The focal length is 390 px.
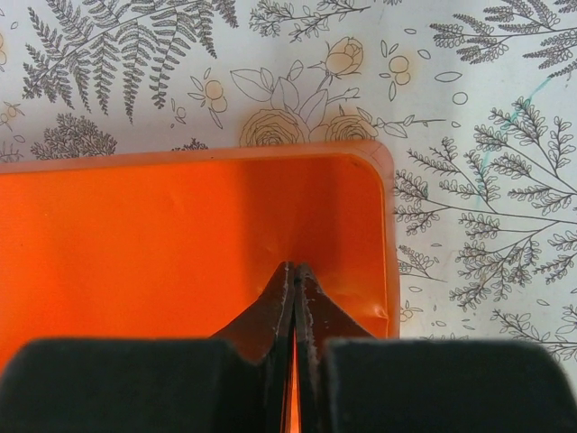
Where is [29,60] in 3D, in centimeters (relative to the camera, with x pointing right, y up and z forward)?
(-16.1, 9.7, 24.5)

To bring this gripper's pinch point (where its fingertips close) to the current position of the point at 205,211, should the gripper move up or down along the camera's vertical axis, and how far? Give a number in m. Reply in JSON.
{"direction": "up", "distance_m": 0.022}

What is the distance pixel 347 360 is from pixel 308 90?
18.2 centimetres

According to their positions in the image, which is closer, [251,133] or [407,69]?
[407,69]

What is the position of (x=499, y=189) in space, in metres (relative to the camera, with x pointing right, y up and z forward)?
(0.100, 0.013, 0.182)

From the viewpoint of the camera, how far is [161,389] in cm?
3.1

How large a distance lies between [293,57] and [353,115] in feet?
0.14

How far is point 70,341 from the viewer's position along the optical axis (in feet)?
0.11

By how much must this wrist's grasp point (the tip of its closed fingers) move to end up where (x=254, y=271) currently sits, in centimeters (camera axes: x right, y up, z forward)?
(-1.6, -0.2, 0.9)

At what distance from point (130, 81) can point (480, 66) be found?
18.6 cm

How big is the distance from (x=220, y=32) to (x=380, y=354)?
0.677ft

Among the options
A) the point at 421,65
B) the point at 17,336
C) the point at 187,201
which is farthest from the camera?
the point at 17,336

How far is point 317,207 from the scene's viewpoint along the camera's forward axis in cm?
14.3

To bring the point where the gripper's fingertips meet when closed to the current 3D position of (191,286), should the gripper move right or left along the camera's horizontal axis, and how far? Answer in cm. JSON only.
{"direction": "left", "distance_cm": 4.5}

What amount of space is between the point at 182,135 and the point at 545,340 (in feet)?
0.73

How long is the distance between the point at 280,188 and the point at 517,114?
0.11 meters

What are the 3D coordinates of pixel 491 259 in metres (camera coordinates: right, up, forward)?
(0.101, -0.021, 0.191)

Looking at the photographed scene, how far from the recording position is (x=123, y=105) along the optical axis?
0.23 meters

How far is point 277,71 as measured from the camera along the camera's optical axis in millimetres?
200

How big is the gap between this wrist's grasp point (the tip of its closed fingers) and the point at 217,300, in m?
0.04

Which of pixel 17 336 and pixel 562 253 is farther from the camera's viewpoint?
pixel 17 336

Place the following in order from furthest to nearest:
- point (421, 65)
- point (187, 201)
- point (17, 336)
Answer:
point (17, 336) → point (421, 65) → point (187, 201)

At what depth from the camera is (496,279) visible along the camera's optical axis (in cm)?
19.3

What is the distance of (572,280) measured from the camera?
18.2 centimetres

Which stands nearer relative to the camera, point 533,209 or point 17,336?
point 533,209

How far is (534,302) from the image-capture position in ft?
0.62

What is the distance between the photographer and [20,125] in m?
0.26
